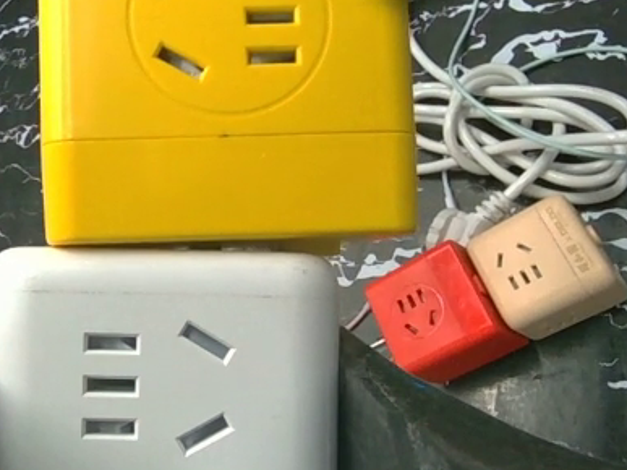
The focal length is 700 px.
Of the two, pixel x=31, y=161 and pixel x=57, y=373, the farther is pixel x=31, y=161.
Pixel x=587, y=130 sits 448 millimeters from the camera.
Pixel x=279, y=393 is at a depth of 104 millimeters.
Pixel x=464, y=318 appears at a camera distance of 398 millimeters.
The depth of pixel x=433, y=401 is 99 millimeters.
